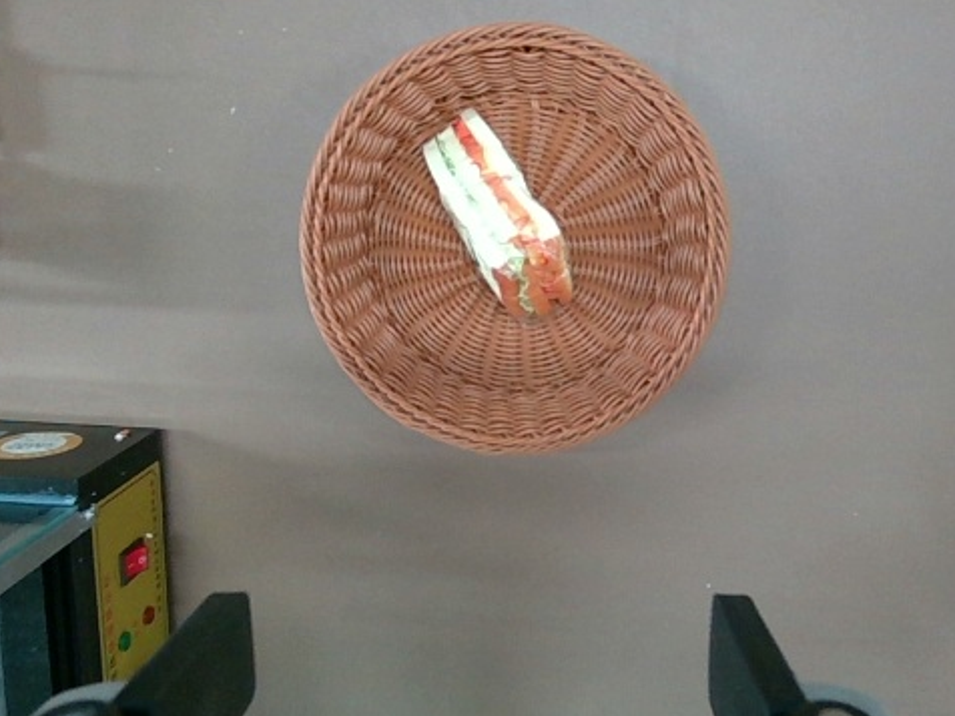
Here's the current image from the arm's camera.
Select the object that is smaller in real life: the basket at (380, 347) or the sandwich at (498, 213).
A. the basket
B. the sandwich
B
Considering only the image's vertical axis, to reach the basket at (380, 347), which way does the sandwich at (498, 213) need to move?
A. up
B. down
B
